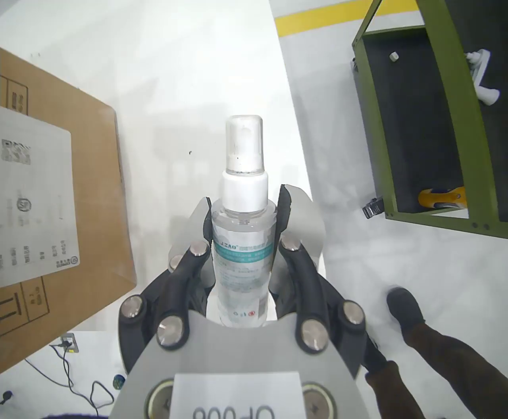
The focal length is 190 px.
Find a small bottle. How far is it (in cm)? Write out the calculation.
Location: (244, 216)
Opposite edges: (212, 221), (275, 221)
Size in pixels = 275 - 212 = 63 px
Physical size ≈ 3.5 cm
Distance from the camera = focal length × physical size / size in pixels = 190 × 3.5 / 63 = 10.6 cm
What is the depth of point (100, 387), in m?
0.960
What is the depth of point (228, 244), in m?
0.102
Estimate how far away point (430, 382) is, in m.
0.731
